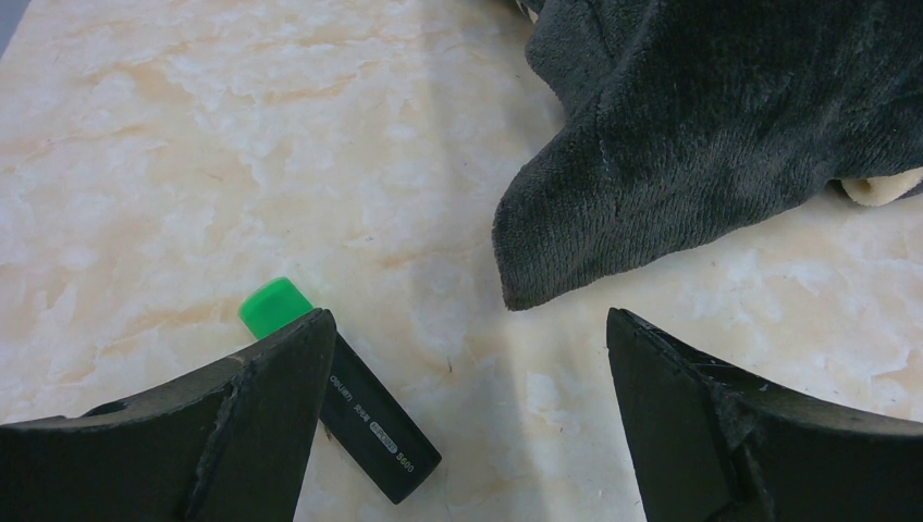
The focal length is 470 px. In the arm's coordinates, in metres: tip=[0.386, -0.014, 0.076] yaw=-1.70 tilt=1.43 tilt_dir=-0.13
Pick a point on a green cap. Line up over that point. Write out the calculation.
Green cap: at (277, 303)
Going straight down, the gripper lands at: (474, 382)
Offset right in the picture ≈ -0.083 m
Offset up in the picture ≈ 0.028 m
Picture right, in the arm's axes = (cos(yaw), sin(yaw)) = (cos(-1.70), sin(-1.70)) = (-0.129, -0.992)
Picture up, in the arm's axes = (-sin(yaw), cos(yaw)) = (0.992, -0.129)
Move = offset right × picture right + offset up × picture up = -0.083 × (-0.129, -0.992) + 0.028 × (0.992, -0.129) = (0.038, 0.079) m
Goal = tip + move = (0.386, -0.014) + (0.038, 0.079) = (0.424, 0.065) m
Length of the move = √(0.038² + 0.079²) = 0.088 m
Lined up already (within 0.02 m)? 0.088 ≥ 0.02, so no
